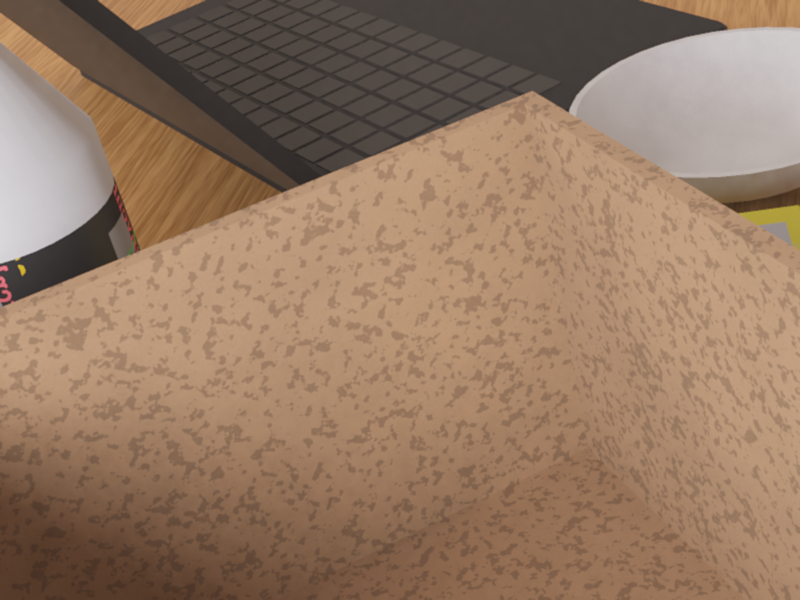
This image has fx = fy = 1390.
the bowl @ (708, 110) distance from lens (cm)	58.4
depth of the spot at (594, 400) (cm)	40.3
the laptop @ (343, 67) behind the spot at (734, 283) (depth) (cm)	39.3
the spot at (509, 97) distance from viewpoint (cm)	62.0
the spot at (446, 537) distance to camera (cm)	40.5
